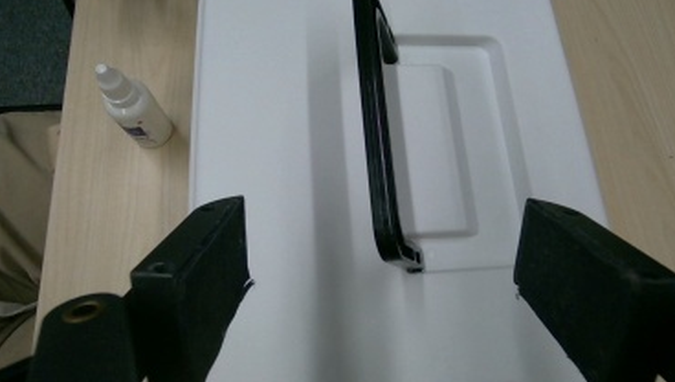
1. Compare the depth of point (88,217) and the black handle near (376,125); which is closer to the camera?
the black handle near (376,125)
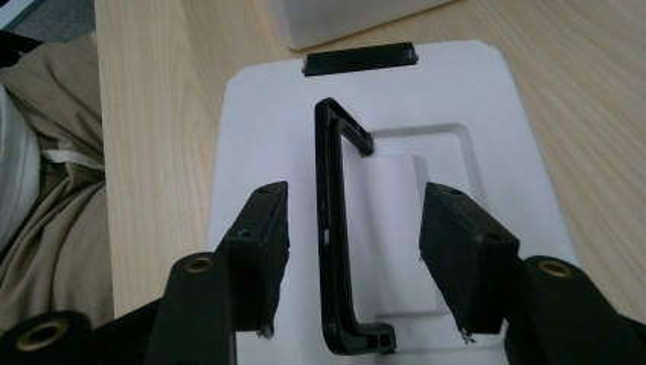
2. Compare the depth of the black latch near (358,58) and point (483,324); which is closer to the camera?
point (483,324)
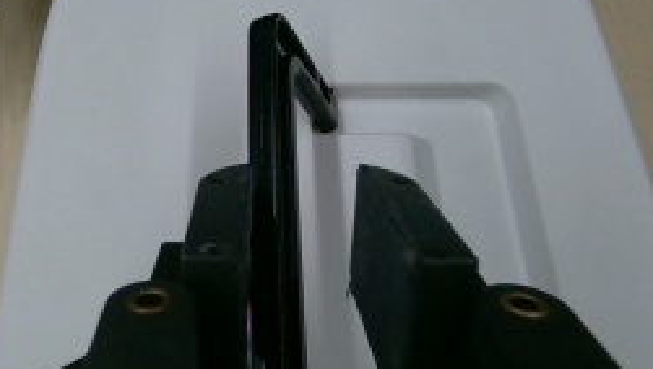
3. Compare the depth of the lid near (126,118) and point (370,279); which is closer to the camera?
point (370,279)
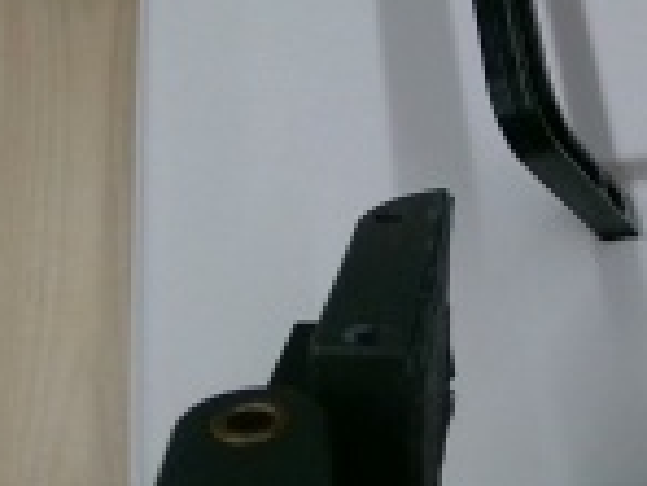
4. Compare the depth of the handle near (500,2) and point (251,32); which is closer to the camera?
the handle near (500,2)
